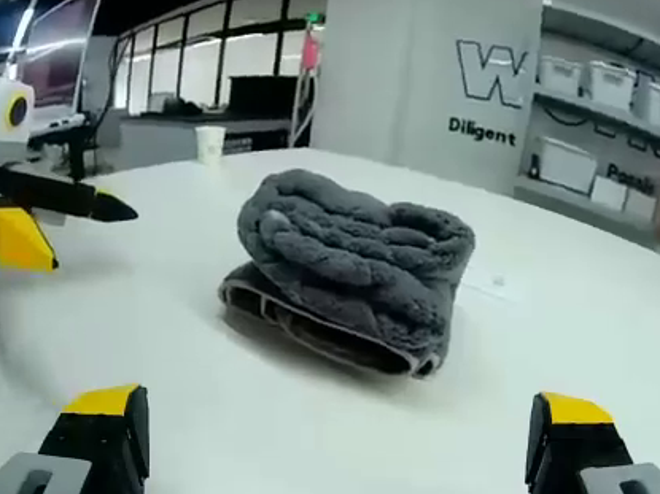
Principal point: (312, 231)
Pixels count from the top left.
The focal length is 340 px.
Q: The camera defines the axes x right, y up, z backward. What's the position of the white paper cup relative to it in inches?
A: [-10.5, 9.5, -27.5]
